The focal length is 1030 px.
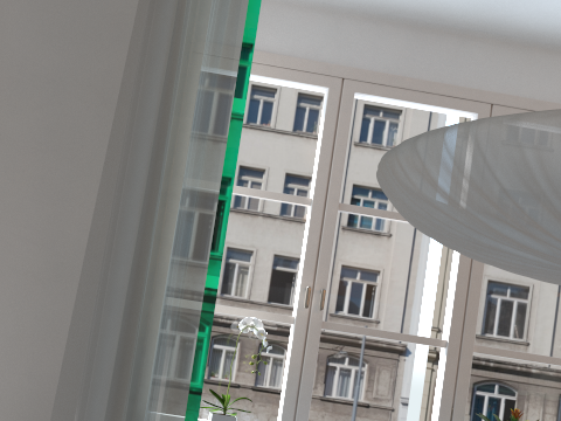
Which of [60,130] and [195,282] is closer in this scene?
[195,282]

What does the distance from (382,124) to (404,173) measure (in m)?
58.7

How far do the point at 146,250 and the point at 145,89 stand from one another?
293 millimetres

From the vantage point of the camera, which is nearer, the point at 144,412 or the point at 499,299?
the point at 144,412

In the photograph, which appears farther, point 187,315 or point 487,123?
point 487,123

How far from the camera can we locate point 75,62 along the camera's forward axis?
3.57 m

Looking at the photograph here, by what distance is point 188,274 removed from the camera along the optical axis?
941 mm

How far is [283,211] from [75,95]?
57389mm

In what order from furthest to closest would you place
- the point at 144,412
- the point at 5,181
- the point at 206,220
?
the point at 5,181, the point at 144,412, the point at 206,220

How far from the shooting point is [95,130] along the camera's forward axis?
3.55 metres

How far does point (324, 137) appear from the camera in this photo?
4.64 metres

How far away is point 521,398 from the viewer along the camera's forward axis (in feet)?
173

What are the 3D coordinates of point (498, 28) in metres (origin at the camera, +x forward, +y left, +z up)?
(4.73, -0.97, 0.80)

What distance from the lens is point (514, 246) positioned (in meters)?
2.19

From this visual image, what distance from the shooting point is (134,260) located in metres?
1.86

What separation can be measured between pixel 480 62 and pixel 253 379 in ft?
182

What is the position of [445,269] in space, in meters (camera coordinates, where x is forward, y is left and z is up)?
(55.63, -8.78, -3.17)

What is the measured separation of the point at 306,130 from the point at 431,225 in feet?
195

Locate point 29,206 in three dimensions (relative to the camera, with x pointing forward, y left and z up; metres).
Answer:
(3.48, 0.85, 0.01)

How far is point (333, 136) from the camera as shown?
4.65 meters

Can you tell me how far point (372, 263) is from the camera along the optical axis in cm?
5904

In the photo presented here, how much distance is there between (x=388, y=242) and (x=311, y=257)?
54823 mm

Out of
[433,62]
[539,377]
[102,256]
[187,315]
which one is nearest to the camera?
[187,315]
